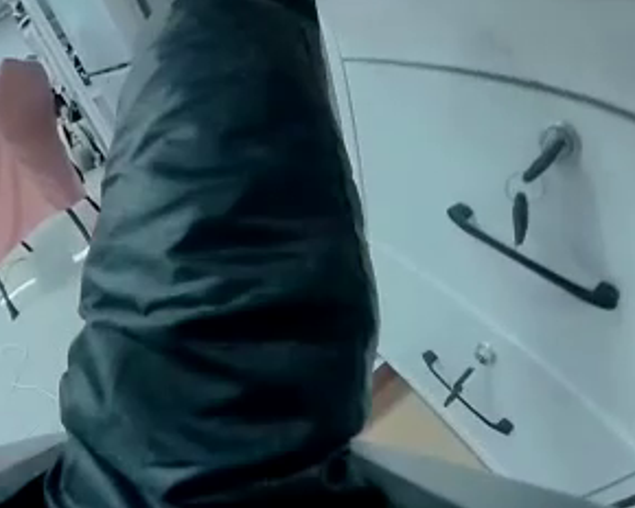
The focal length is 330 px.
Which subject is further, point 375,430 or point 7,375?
point 7,375

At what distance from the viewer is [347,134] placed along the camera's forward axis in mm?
282

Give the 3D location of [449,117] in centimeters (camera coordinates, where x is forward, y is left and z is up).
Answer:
(19.8, -8.2, 8.0)

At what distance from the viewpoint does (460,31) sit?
15.7cm

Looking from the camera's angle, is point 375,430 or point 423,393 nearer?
point 423,393

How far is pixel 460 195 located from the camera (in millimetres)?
227

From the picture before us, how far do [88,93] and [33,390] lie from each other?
0.985 m

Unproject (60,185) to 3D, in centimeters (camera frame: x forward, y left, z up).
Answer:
(98.8, 95.8, 29.0)

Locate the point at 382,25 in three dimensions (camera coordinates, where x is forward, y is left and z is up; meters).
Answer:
(0.188, -0.047, 0.137)

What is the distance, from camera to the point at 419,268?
0.307m

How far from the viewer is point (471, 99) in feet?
0.589

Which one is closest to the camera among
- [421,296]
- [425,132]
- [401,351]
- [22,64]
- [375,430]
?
[425,132]

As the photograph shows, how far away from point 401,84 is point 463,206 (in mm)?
87

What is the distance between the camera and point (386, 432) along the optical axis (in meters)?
0.537

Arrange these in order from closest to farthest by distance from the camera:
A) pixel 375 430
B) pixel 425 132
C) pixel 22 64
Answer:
1. pixel 425 132
2. pixel 375 430
3. pixel 22 64

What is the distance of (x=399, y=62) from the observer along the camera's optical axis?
19.8 centimetres

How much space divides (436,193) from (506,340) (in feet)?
0.413

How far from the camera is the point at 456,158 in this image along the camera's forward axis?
0.698ft

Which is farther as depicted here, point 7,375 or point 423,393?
point 7,375

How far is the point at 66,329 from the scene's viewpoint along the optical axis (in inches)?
36.75

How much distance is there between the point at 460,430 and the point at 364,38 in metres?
0.417

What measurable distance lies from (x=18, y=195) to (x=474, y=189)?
1359 millimetres

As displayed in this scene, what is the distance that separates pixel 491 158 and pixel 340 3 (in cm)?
13.2
